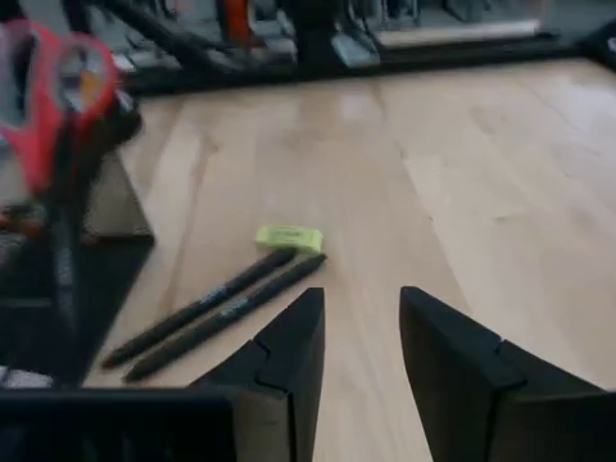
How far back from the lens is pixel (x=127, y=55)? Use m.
0.580 meters.
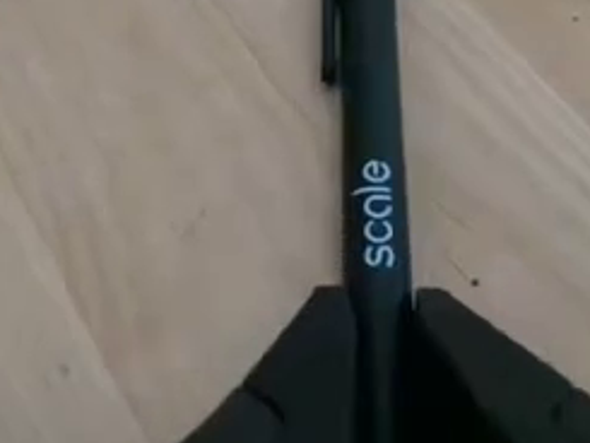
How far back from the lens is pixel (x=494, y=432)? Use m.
0.067 meters.
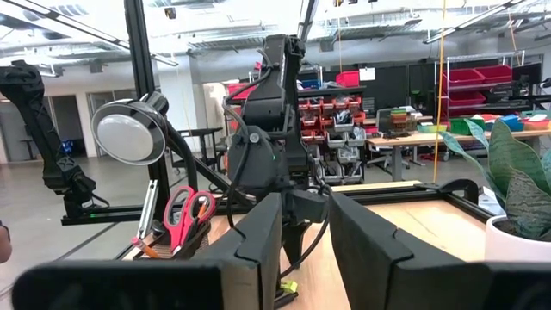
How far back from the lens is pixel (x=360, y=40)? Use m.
4.863 meters.
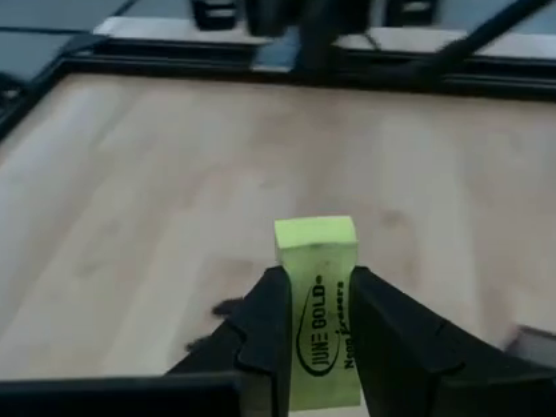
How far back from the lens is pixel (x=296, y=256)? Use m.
0.102 meters.
